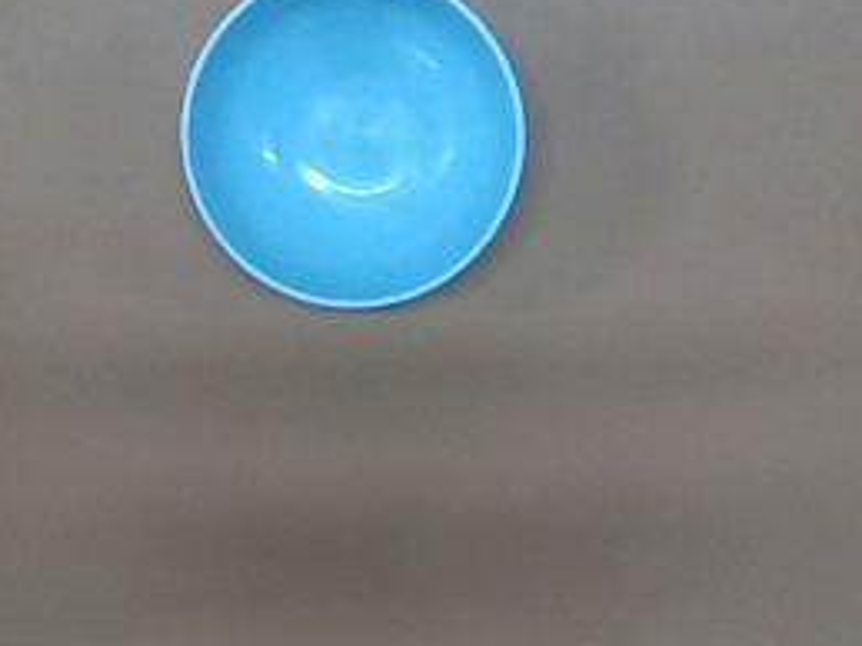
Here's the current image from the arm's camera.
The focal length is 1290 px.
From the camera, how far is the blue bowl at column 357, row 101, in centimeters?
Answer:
about 54.0 cm
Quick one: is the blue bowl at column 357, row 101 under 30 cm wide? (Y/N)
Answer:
Y
